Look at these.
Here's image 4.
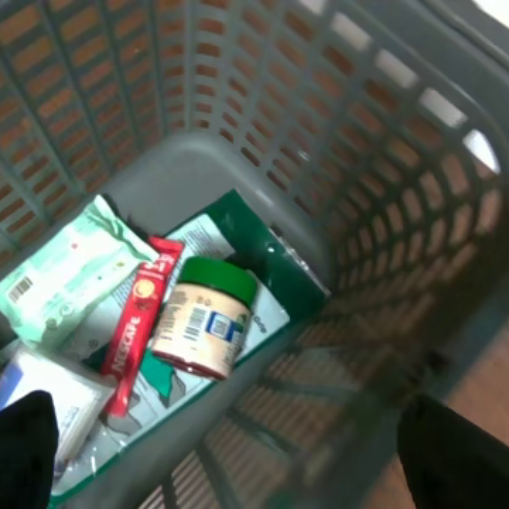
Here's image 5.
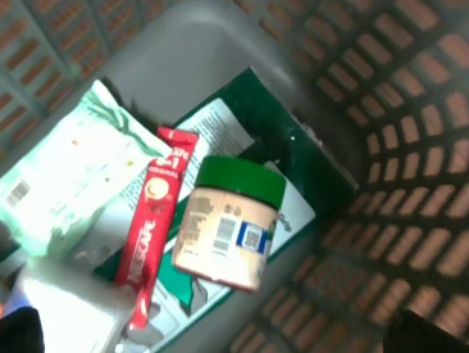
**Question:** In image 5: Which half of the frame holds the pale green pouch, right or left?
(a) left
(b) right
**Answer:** (a) left

